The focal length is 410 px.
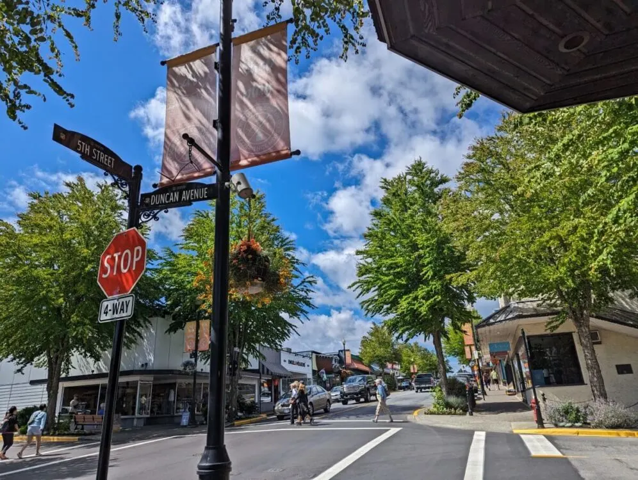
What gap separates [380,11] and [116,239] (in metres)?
3.68

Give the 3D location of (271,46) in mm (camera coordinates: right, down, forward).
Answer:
(-616, -2501, 5285)

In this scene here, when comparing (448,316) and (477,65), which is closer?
(477,65)

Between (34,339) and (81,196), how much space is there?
25.0ft

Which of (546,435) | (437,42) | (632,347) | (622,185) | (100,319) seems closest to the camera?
(437,42)

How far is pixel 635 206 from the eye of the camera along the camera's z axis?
7.77 meters

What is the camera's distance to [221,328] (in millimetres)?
4109

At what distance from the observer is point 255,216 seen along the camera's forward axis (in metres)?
23.8

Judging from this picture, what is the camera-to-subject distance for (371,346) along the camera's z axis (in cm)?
6475

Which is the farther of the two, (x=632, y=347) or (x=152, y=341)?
(x=152, y=341)

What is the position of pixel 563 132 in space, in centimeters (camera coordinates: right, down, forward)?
(703, -310, 1178)

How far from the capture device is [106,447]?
12.6ft

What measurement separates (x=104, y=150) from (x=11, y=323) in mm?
19023

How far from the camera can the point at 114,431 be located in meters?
19.9

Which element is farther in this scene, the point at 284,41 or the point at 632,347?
the point at 632,347

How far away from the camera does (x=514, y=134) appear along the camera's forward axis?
14.7 metres

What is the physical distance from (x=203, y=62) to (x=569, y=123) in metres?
10.5

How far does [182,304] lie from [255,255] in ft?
65.6

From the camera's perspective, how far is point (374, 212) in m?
21.7

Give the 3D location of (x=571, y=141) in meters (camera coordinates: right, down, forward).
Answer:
(5.33, -2.07, 8.63)

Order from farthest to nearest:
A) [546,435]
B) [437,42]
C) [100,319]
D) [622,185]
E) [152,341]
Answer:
[152,341] → [546,435] → [622,185] → [100,319] → [437,42]

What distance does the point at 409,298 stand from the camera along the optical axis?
59.7 ft

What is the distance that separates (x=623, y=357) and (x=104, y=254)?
1969 cm
